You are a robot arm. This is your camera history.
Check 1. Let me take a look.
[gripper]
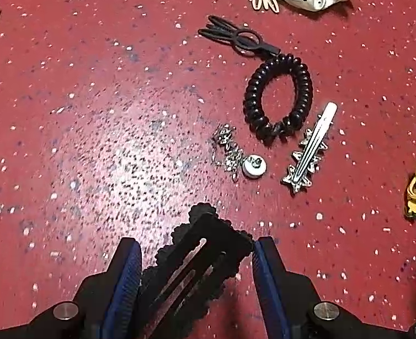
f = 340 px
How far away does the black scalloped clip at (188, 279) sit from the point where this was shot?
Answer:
12 cm.
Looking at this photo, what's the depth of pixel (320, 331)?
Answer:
7 cm.
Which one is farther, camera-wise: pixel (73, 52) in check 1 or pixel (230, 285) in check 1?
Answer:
Pixel (73, 52) in check 1.
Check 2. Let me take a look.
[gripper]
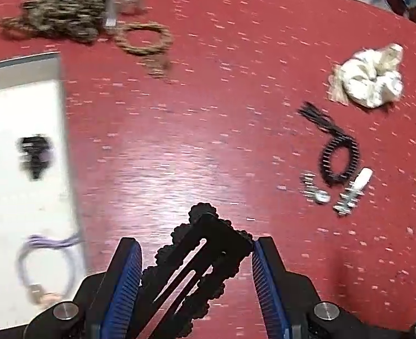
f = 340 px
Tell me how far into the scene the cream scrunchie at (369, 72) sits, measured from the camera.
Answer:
38 cm.
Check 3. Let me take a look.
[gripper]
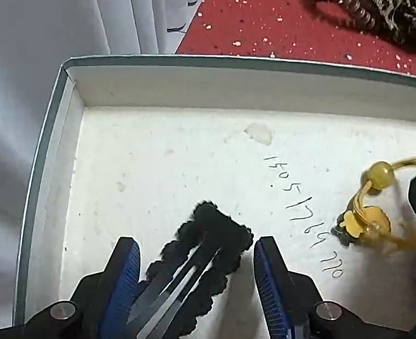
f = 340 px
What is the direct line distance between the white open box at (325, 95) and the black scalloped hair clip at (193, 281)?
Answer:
10 cm.
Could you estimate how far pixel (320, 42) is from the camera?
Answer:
19 cm.
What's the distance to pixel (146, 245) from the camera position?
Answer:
14 cm.
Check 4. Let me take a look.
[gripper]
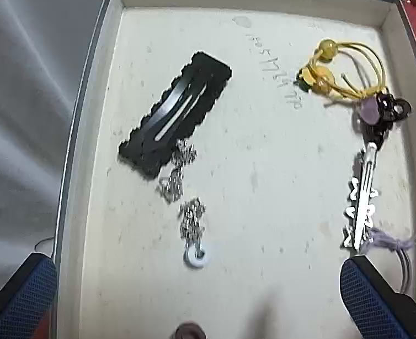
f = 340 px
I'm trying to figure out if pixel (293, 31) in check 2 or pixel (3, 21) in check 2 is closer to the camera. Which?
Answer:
Pixel (3, 21) in check 2.
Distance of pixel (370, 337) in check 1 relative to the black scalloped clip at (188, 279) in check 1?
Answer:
7 cm.
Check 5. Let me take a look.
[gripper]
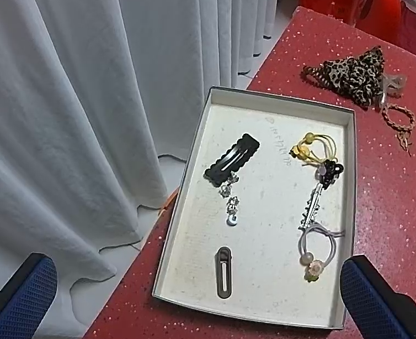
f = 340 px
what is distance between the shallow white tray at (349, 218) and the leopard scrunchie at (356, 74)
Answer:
23 cm.
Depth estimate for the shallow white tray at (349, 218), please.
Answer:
39 cm.
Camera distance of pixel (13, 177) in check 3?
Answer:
37 cm.
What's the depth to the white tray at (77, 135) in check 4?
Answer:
17 cm.
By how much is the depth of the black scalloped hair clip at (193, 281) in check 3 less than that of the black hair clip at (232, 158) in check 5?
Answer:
31 cm.
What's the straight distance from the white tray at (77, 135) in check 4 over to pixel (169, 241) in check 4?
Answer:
7 cm.
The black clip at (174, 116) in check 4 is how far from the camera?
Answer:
19 cm.
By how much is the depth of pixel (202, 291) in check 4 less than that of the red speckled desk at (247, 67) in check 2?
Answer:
20 cm.
